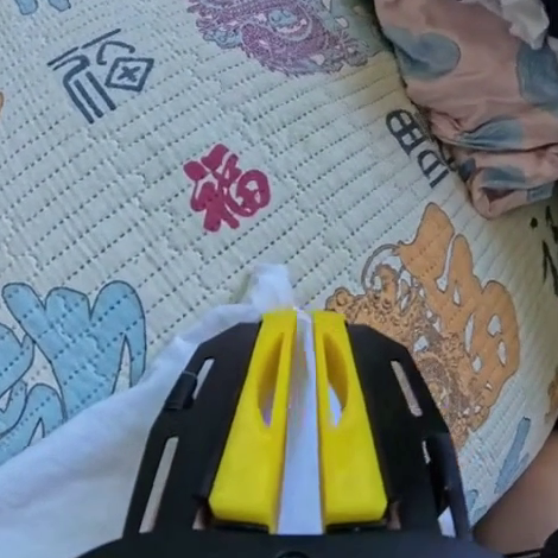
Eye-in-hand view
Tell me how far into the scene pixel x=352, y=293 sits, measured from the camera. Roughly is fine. The depth is 0.21 m.
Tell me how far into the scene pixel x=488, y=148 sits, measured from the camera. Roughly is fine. The depth is 0.24 m.
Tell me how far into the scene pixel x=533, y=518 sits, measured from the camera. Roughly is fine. The depth is 0.22 m.
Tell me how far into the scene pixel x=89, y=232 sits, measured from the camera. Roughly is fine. The depth is 0.16 m.
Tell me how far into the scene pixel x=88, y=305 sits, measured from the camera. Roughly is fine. The depth is 0.16 m.
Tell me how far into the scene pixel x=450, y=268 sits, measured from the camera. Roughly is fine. The depth is 0.24 m.
